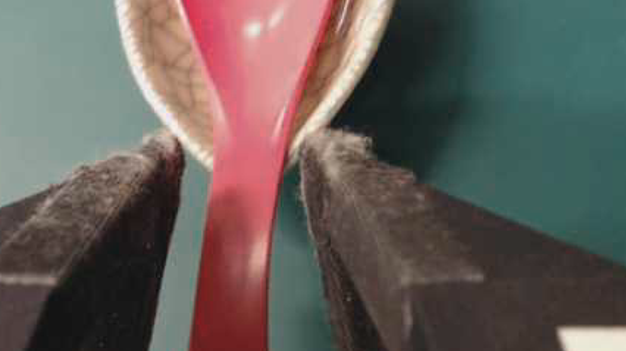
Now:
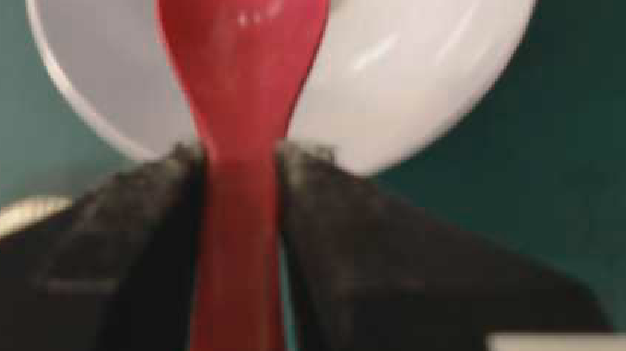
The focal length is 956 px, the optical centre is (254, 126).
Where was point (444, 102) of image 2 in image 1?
out of view
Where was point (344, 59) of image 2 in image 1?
out of view
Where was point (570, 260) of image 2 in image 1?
out of view
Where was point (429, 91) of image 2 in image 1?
out of view
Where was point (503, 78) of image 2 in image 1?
out of view
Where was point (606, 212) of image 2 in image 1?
out of view
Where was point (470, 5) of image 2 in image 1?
out of view
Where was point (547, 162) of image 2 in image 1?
out of view
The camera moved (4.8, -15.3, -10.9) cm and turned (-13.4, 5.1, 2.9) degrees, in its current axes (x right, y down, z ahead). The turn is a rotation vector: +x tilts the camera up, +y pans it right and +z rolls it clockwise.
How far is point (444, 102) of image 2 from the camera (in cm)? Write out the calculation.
Match in image 1: out of view, so can't triangulate
Depth ≈ 27.7 cm
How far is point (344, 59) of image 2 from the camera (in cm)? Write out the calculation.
Match in image 1: out of view, so can't triangulate
Depth ≈ 33.0 cm
